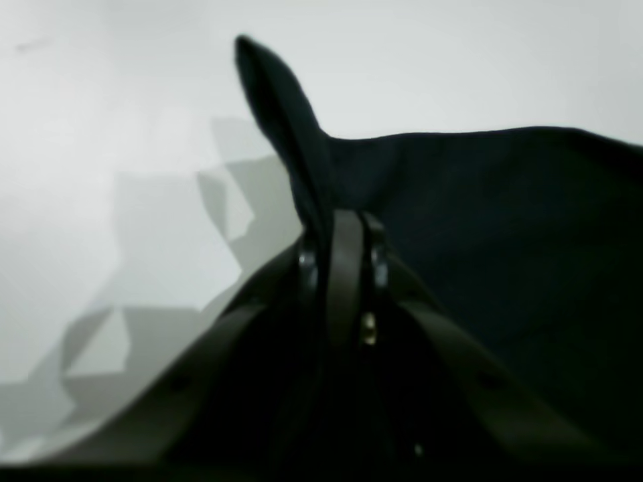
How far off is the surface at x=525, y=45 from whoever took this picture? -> About 19.7 cm from the camera.
